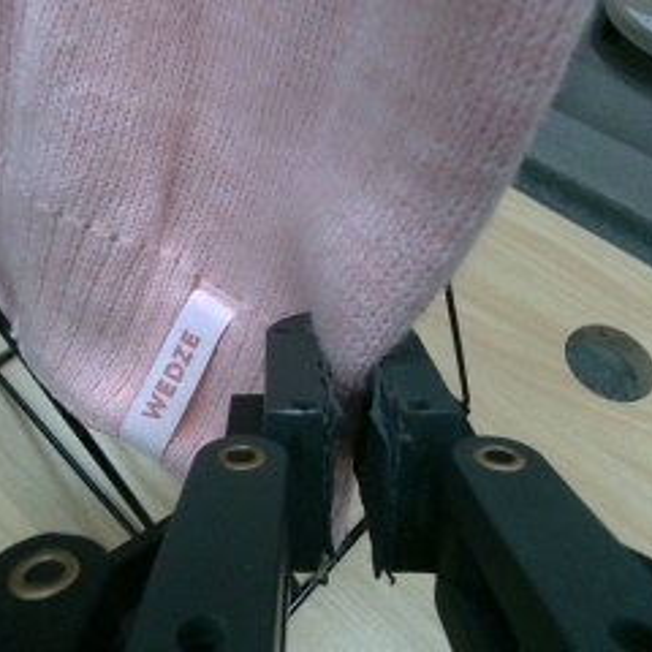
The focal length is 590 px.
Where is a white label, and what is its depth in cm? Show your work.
Position in the image: (153, 417)
Edges: (157, 363), (197, 384)
Span in the image = √((197 - 157)² + (384 - 363)²) = 45 px
Physical span ≈ 1.1 cm
Distance = focal length · physical span / span in the image = 590 · 1.1 / 45 = 14.4 cm
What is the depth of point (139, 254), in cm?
12.2
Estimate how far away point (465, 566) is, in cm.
6.9
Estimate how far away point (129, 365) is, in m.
0.136
